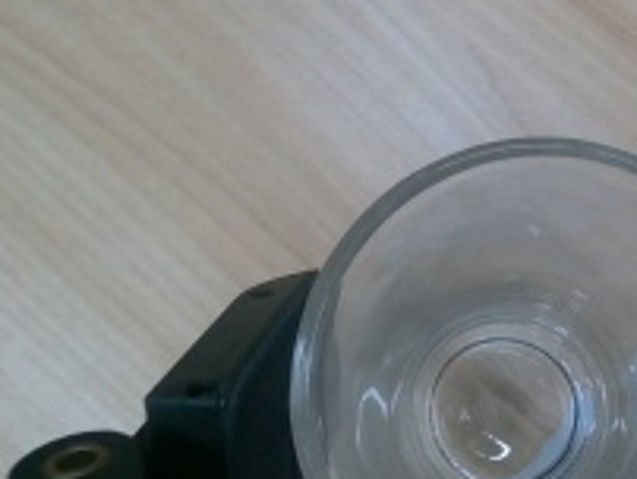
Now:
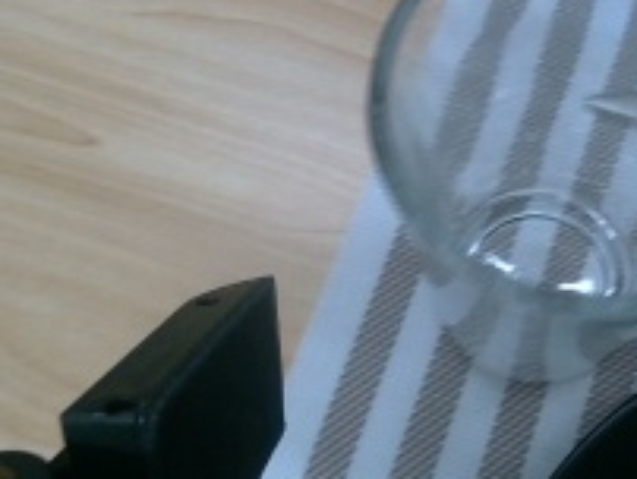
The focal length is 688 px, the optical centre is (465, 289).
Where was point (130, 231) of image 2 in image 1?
[630, 67]
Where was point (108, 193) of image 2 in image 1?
[620, 30]
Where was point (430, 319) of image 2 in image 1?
out of view
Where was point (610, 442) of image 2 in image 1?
out of view
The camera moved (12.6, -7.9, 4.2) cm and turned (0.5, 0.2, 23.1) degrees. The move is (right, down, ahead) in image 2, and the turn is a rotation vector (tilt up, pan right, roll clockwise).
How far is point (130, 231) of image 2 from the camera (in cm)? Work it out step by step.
Match in image 1: (630, 67)
Lens distortion: small
Without the rotation = (630, 67) rotated by (-0.5, -0.2, -23.1) degrees = (528, 27)
Parallax in x = 528 - 130 = 398 px
Pixels from centre = 528 - 465 = 63 px
Depth = (focal length * move right - pixels from centre * move ahead) / parallax = (688 * 12.6 - 63 * 4.2) / 398 = (8668.8 - 264.6) / 398 = 8404.2 / 398 = 21.1 cm
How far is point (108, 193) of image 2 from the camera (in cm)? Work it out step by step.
Match in image 1: (620, 30)
Lens distortion: small
Without the rotation = (620, 30) rotated by (-0.5, -0.2, -23.1) degrees = (505, -3)
Parallax in x = 505 - 108 = 397 px
Pixels from centre = 505 - 465 = 40 px
Depth = (focal length * move right - pixels from centre * move ahead) / parallax = (688 * 12.6 - 40 * 4.2) / 397 = (8668.8 - 168) / 397 = 8500.8 / 397 = 21.4 cm
